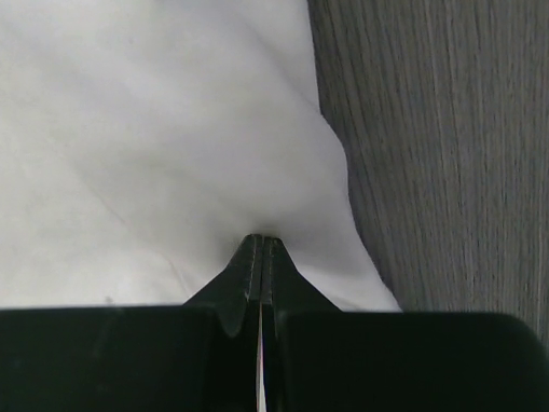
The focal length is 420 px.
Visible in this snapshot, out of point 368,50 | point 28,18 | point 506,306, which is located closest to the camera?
point 28,18

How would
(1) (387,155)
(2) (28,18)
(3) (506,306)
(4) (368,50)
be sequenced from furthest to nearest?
(3) (506,306) → (1) (387,155) → (4) (368,50) → (2) (28,18)

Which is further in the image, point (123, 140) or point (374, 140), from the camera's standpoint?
point (374, 140)

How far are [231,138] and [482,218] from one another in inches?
4.64

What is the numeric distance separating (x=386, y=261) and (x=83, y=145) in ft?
0.429

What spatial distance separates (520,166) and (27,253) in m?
0.194

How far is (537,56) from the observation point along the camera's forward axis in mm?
154

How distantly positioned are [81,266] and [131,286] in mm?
19

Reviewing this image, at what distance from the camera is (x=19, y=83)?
12.3 centimetres

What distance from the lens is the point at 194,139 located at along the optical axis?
0.450 ft

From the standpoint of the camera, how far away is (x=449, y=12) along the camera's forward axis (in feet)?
0.463

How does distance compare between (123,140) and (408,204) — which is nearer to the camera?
(123,140)

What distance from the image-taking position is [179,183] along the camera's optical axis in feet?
0.474

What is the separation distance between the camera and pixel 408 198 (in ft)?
0.571

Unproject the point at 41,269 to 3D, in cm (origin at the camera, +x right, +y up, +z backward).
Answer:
(-8.4, -2.3, -15.1)

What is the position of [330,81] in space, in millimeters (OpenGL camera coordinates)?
(20, 43, -146)

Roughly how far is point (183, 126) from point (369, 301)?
4.33 inches

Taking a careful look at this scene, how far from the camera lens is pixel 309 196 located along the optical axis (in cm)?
15.2

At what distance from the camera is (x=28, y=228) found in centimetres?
14.3

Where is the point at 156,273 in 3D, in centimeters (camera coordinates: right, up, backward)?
(-4.4, -2.5, -15.9)

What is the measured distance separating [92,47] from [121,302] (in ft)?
0.304

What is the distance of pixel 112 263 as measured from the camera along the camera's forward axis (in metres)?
0.155

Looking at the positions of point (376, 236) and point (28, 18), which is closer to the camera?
point (28, 18)
